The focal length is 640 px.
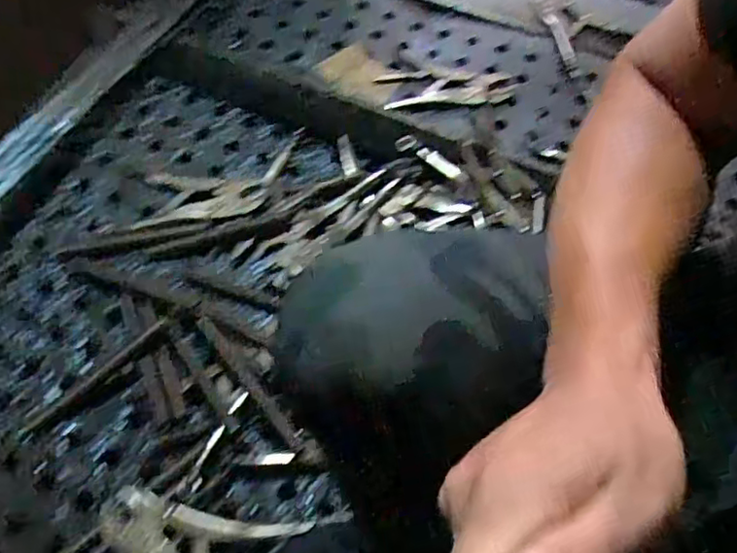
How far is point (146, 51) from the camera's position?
102.6 centimetres

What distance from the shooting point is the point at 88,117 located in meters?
0.951

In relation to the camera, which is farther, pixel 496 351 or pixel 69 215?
pixel 69 215

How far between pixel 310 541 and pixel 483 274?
0.381 metres

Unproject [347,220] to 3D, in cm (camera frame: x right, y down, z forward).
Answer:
(-2.8, -7.7, 86.8)

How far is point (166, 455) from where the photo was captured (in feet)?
2.465

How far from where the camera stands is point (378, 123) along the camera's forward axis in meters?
0.936

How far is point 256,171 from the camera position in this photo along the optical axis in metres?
0.937

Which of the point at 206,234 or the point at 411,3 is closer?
the point at 206,234

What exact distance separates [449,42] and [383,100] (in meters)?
0.184

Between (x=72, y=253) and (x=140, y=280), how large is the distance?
0.333ft

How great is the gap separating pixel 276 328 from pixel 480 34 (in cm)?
61.6

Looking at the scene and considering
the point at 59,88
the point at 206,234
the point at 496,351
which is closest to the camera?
the point at 496,351

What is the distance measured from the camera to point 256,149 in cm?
95.6

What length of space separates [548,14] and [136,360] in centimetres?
85.1

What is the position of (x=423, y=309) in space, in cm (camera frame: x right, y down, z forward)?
(7.2, 4.3, 83.4)

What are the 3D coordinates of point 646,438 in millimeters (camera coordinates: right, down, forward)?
(104, 61, 237)

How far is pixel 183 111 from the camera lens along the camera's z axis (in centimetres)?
100.1

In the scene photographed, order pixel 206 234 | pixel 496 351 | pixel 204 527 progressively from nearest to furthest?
pixel 204 527 < pixel 496 351 < pixel 206 234

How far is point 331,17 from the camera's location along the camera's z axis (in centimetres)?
109.3

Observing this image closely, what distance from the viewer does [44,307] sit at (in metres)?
0.846

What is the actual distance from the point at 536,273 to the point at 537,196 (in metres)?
0.106

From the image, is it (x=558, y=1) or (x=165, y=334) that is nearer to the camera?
(x=165, y=334)
